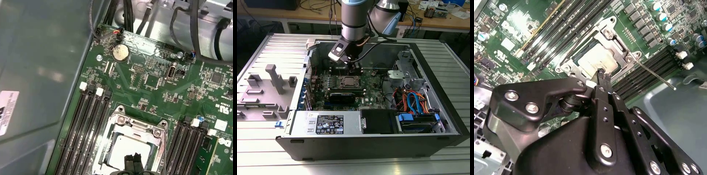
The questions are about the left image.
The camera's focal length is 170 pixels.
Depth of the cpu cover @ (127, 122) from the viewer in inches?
7.9
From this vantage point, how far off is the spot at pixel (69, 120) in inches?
8.2
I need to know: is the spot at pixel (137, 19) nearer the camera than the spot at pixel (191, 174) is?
No
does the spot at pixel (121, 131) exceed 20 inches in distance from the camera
No
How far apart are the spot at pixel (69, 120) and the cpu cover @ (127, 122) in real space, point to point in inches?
2.9
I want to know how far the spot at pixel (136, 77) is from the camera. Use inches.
8.2
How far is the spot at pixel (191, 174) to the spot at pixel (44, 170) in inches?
7.1
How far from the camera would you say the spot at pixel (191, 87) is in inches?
8.0
